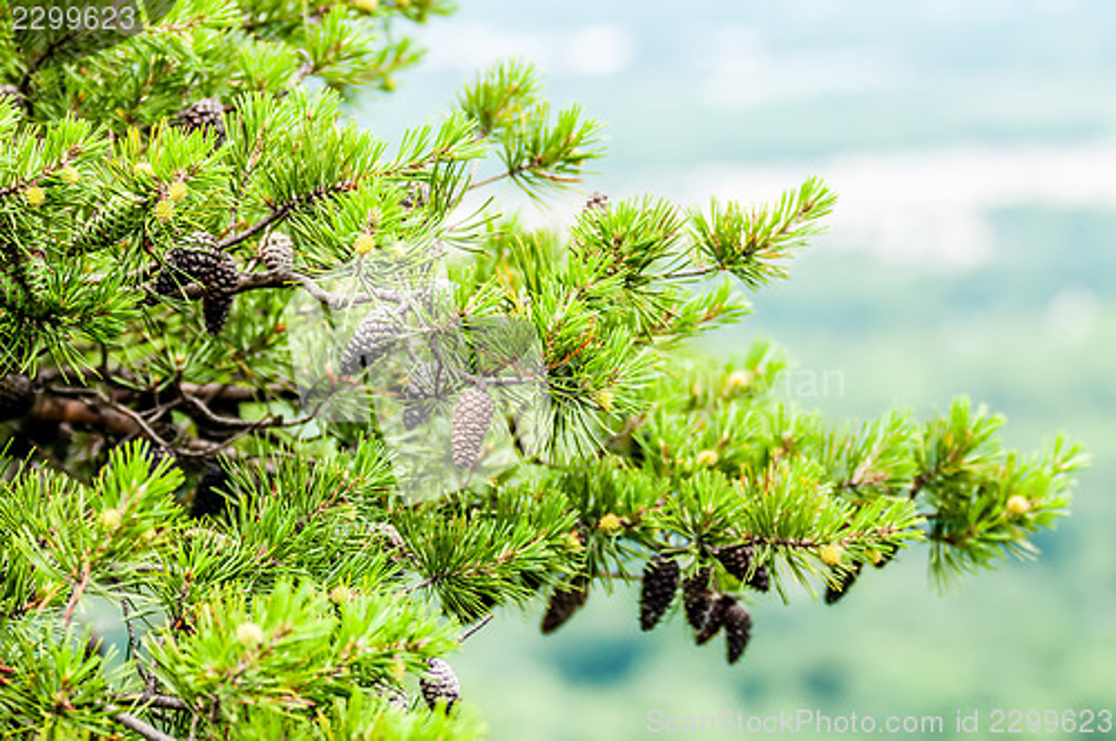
Q1. If you measured the pine cone at (472, 427) with a tape, what would you get along its longest side? (Unit: meters)
A1. 0.053 metres

Q2. Grasp planning: width of the pine cone at (472, 427)? (Unit: meters)
A2. 0.023 metres

Q3. How far off is the pine cone at (472, 427) from whoever took this picture? (Unit: meters)
A3. 1.009 metres

